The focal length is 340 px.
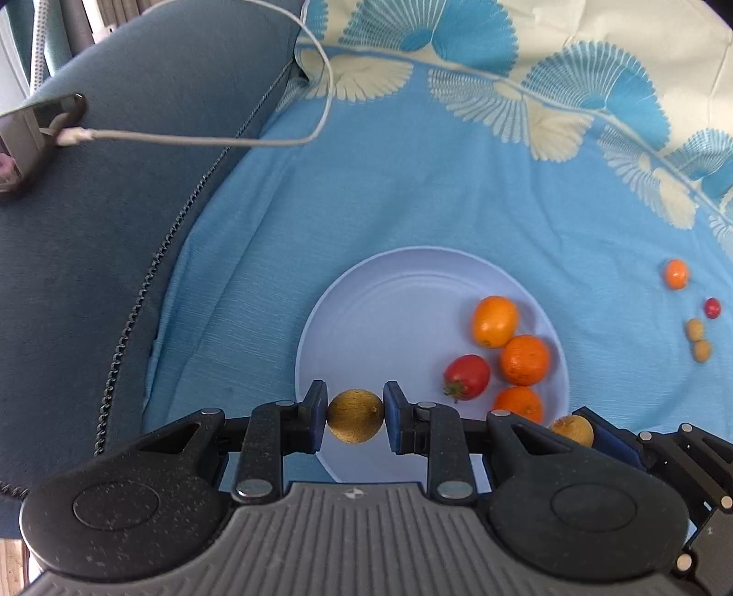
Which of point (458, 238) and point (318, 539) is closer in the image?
point (318, 539)

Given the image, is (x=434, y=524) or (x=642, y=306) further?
(x=642, y=306)

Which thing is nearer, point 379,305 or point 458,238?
point 379,305

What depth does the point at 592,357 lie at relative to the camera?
0.25 m

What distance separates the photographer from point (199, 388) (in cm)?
21.4

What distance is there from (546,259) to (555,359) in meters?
0.11

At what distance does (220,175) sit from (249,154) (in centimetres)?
4.2

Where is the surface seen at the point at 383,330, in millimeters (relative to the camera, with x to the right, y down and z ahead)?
(18, 17, 238)

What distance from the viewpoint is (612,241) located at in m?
0.31

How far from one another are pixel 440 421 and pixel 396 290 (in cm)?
16.4

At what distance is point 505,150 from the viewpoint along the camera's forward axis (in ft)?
1.12

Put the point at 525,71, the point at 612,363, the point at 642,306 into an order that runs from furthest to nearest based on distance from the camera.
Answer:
1. the point at 525,71
2. the point at 642,306
3. the point at 612,363

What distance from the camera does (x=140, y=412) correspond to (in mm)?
197

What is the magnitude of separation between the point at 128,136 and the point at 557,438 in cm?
21.2

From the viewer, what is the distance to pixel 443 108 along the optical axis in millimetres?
379

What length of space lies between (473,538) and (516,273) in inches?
10.67

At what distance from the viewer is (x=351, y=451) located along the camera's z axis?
199 mm

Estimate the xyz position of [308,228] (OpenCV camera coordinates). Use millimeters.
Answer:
(-41, -66, 281)

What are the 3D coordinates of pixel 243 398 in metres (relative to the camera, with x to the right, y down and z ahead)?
(-0.076, 0.062, 0.215)

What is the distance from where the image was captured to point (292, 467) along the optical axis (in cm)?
19.8

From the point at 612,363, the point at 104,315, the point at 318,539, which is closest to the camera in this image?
the point at 318,539

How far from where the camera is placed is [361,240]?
0.28 m

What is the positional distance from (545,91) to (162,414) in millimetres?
616
